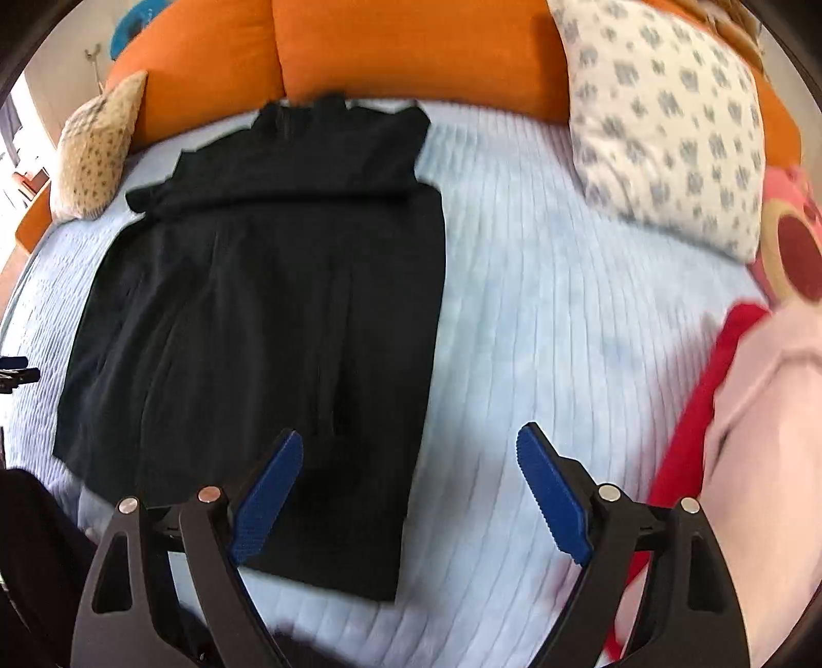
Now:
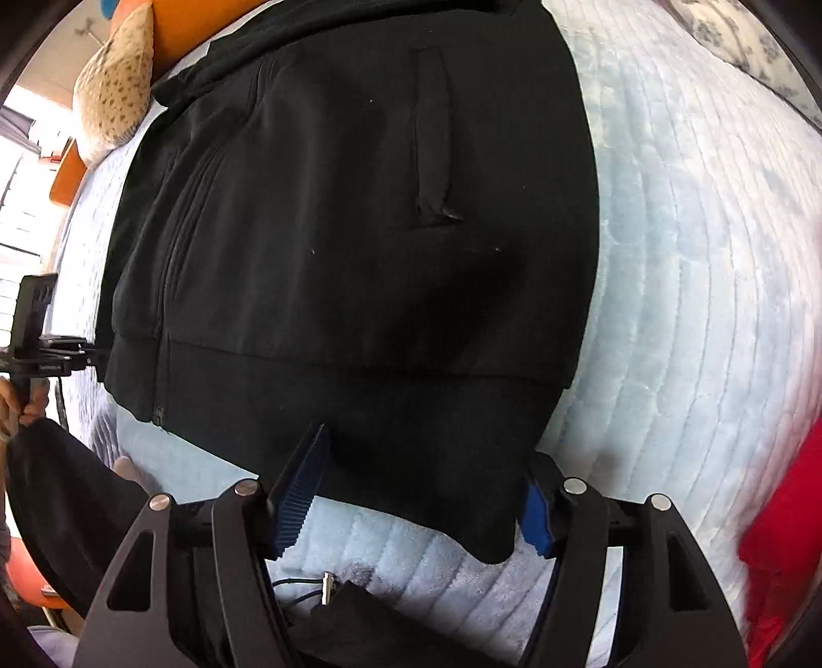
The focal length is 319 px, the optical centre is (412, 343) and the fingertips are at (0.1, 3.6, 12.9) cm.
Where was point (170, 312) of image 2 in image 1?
[146, 444]
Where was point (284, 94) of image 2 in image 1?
[234, 276]
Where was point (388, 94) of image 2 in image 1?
[309, 304]
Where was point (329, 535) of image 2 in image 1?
[265, 598]
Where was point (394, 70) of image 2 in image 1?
[316, 277]
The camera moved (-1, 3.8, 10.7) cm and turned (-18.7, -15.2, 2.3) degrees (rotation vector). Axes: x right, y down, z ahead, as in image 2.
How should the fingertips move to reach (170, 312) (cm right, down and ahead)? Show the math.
Same point in image 1: (146, 444)
Lens distortion: too large to triangulate
Depth ≈ 16.7 cm
Right of the camera ≈ -16.2 cm
Down from the camera ≈ -2.1 cm
From the fingertips = (right, down, depth) − fingertips = (-16.2, -2.1, 16.7) − (0.1, 3.6, 12.9) = (-16.3, -5.7, 3.8) cm
Is that point where the fingertips would close? no
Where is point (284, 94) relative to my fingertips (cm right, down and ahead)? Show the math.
Same point in image 1: (234, 276)
Lens distortion: too large to triangulate
Depth ≈ 17.6 cm
Right of the camera ≈ -10.0 cm
Down from the camera ≈ -19.4 cm
From the fingertips = (right, down, depth) − fingertips = (-10.0, -19.4, 17.6) − (0.1, 3.6, 12.9) = (-10.1, -23.0, 4.7) cm
Is that point where the fingertips would close? no
